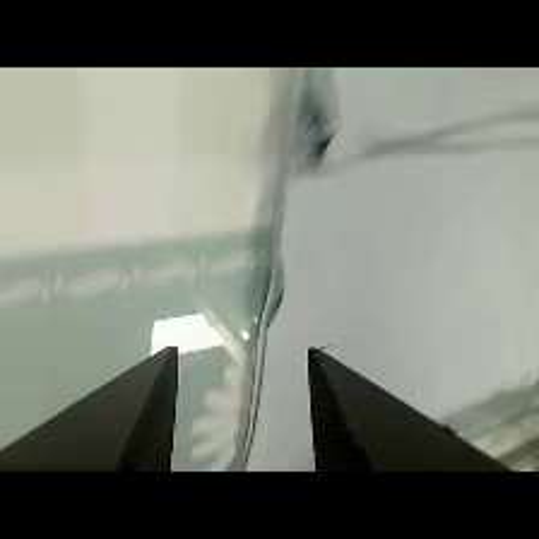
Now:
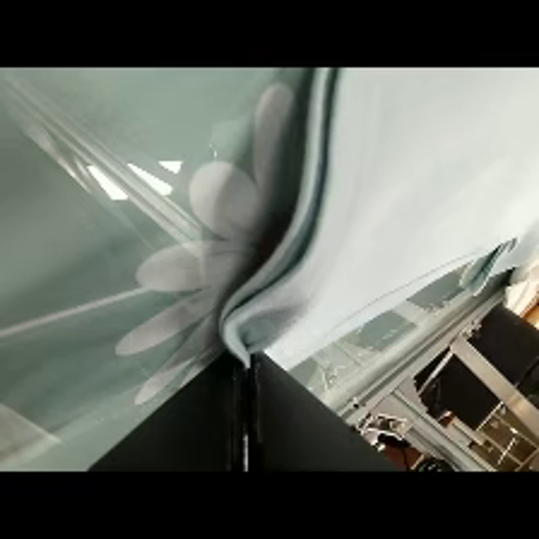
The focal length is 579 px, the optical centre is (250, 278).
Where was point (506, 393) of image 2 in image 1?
out of view
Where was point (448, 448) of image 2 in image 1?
out of view
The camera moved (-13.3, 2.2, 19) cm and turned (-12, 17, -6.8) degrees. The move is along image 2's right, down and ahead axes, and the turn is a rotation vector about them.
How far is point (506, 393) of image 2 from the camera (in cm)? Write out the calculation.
Same point in image 1: out of view, so can't triangulate
Depth: about 57.4 cm
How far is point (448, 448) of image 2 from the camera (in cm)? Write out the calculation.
Same point in image 1: out of view, so can't triangulate
Depth: about 48.1 cm
